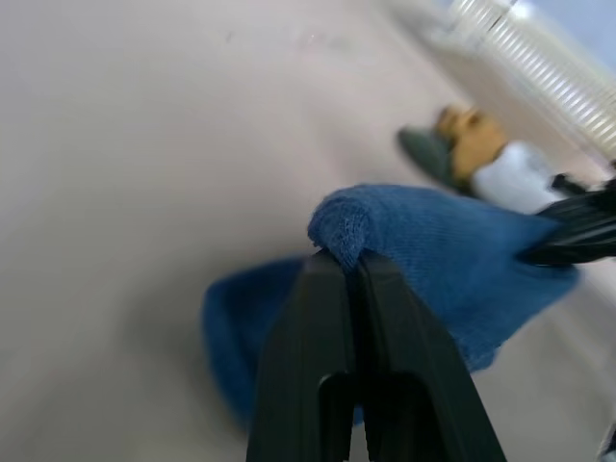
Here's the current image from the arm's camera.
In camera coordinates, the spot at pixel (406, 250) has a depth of 11.2 centimeters.
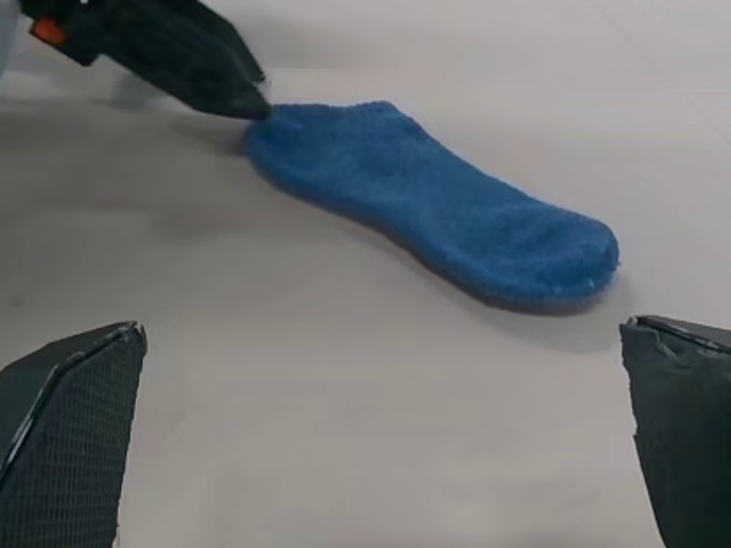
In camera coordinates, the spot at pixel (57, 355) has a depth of 7.9 centimeters.
